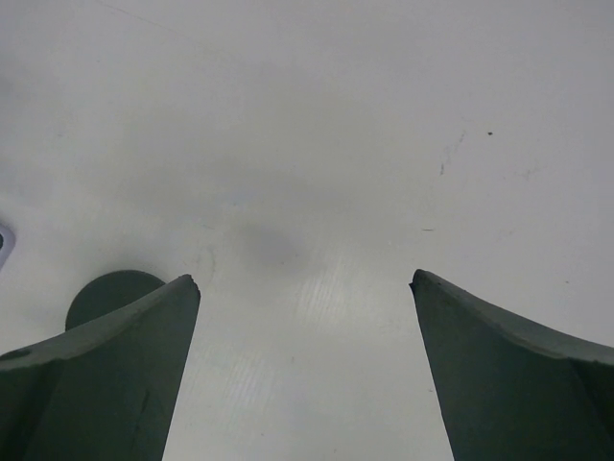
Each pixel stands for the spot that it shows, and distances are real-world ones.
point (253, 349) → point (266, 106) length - 25.3 cm
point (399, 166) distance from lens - 40.4 cm
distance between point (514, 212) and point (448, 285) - 35.1 cm
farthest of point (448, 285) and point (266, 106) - point (266, 106)
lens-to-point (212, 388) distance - 38.3 cm
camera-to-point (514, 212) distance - 41.8 cm
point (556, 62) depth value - 42.3 cm
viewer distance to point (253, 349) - 38.7 cm
